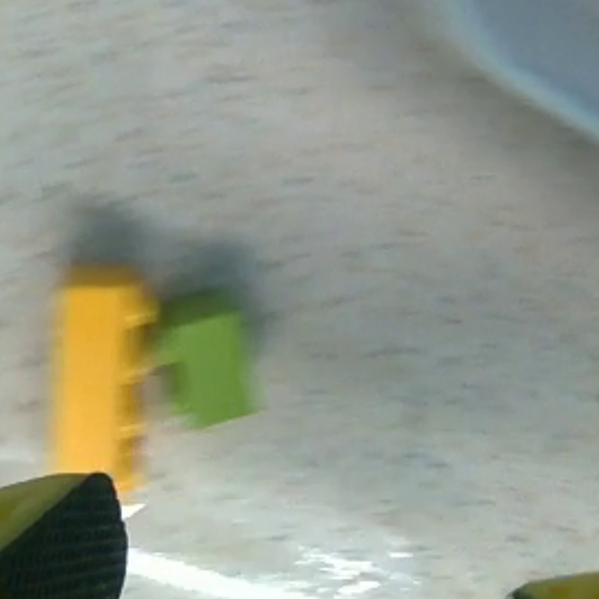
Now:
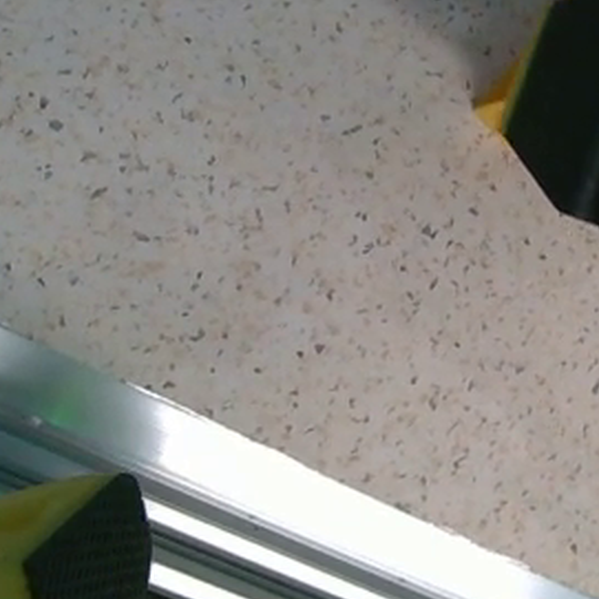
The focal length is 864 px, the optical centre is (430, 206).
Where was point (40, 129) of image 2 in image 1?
out of view
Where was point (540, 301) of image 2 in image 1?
hidden
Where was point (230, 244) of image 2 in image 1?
out of view
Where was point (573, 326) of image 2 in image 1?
hidden
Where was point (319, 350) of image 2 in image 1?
out of view
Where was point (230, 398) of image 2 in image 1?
out of view
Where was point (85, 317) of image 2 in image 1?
out of view
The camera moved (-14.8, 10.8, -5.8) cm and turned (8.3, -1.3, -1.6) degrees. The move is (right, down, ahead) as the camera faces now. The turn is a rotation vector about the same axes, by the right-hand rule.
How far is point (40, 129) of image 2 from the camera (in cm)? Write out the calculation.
Same point in image 1: out of view, so can't triangulate
Depth by eye ≈ 25.3 cm
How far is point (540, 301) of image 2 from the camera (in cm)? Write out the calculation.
Same point in image 1: hidden, so can't triangulate
Depth by eye ≈ 30.6 cm
